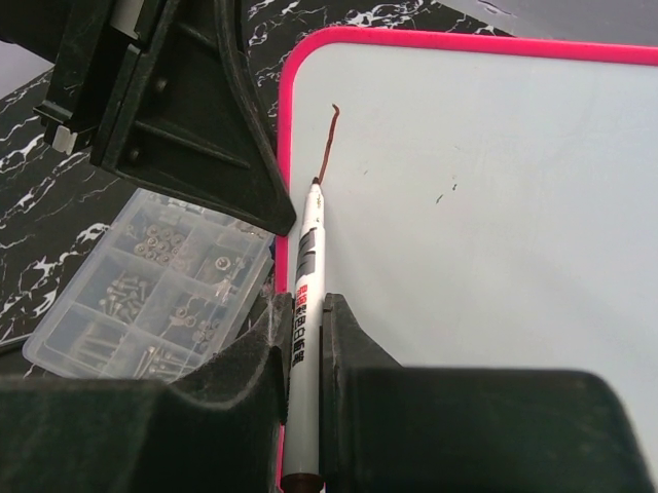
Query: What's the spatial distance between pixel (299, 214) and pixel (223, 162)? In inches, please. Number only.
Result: 1.6
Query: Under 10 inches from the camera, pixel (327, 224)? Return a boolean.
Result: true
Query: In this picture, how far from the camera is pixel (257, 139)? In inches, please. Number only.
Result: 7.1
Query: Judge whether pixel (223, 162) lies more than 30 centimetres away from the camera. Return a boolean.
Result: false
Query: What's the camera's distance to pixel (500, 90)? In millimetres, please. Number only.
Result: 165
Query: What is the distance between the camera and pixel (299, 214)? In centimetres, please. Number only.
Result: 20.1
